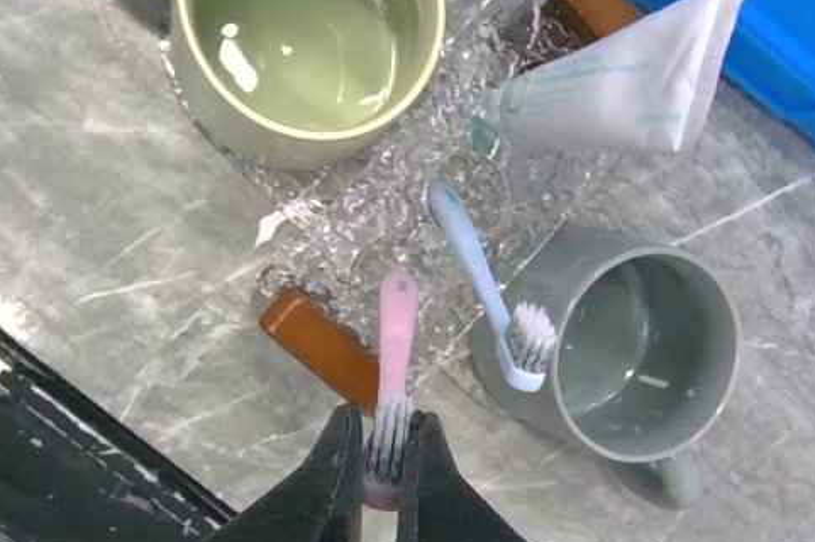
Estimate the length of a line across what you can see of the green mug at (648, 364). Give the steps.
Real size: about 10.7 cm
Endpoints: (514, 281), (721, 409)
Apparent size = sqrt((721 - 514)^2 + (409 - 281)^2) = 243 px
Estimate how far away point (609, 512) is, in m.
0.418
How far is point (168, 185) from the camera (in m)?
0.328
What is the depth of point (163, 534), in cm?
35.3
